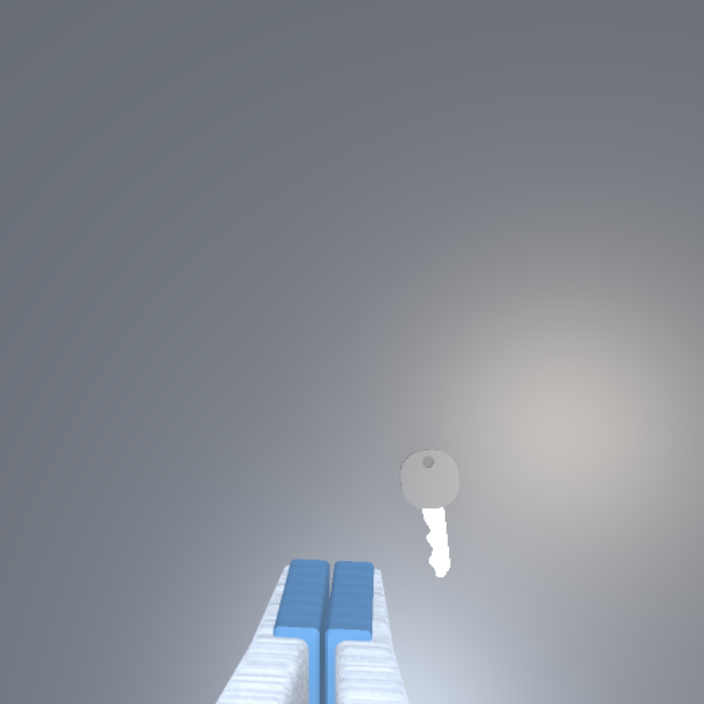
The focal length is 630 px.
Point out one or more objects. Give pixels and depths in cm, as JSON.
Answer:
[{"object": "key", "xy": [432, 498], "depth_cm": 21.7}]

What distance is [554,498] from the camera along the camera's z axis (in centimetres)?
22.0

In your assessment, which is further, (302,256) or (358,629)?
(302,256)

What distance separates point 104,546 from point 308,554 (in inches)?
2.78

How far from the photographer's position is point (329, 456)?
0.728 feet

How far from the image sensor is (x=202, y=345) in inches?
8.91

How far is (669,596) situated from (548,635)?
0.043 m

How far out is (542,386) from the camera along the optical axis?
224mm

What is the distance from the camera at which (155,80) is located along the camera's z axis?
0.778ft

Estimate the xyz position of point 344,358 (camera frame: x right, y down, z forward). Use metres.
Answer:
(-0.003, 0.002, 0.225)

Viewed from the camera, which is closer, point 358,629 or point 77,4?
point 358,629

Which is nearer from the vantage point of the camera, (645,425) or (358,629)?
(358,629)

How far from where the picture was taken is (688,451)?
221 millimetres

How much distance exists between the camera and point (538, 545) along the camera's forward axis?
21.8 cm

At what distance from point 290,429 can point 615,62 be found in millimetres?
180

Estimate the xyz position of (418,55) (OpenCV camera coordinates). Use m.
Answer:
(0.025, -0.110, 0.237)

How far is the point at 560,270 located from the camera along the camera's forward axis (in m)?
0.228

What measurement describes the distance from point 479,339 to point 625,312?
53 millimetres
